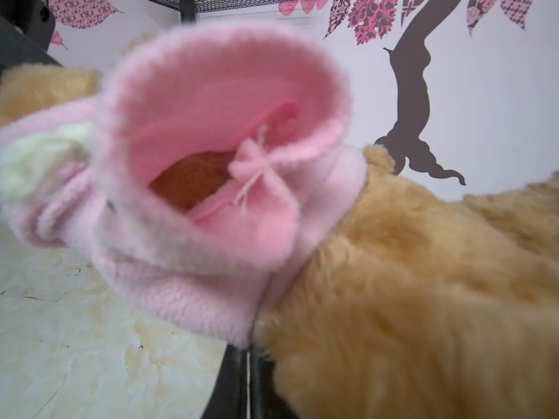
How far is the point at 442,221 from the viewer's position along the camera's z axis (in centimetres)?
7.1

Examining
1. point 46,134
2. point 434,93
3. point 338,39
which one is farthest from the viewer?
point 338,39

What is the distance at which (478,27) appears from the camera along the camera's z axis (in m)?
0.41

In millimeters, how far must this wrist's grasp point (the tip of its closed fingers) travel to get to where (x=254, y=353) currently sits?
25

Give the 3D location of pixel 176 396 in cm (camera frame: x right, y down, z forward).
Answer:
(-8.1, 13.7, 18.0)

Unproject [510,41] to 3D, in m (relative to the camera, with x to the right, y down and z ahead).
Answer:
(0.352, -0.243, 0.404)

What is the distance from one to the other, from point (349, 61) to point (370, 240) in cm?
54.3

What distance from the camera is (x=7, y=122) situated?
7.0cm

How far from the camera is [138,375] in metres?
0.19

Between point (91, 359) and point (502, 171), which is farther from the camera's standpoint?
point (502, 171)

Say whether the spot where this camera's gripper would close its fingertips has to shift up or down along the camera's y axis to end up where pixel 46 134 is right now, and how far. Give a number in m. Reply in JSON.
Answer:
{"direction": "up", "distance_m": 0.067}

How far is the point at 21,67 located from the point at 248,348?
0.13 meters

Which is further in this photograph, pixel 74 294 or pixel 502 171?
pixel 502 171

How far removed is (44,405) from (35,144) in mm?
213

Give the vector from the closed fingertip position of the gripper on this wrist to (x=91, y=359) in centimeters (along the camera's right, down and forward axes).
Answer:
(-15.0, 7.7, 9.4)

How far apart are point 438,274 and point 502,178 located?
53.3cm

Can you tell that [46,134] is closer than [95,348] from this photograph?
Yes

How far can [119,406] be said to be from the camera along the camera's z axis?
0.553 feet

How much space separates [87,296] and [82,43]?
1.707 feet

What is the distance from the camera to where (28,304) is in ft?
0.72

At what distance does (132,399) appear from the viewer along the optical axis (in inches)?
6.83

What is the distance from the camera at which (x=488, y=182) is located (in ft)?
1.56

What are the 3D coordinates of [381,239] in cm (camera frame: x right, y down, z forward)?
(2.8, 0.8, 7.0)

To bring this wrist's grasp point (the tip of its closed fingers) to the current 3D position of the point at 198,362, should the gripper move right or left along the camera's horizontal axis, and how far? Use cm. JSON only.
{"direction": "left", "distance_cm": 5.7}

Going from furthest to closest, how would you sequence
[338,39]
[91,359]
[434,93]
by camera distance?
[338,39], [434,93], [91,359]

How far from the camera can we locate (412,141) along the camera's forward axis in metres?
0.51

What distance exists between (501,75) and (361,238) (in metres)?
0.53
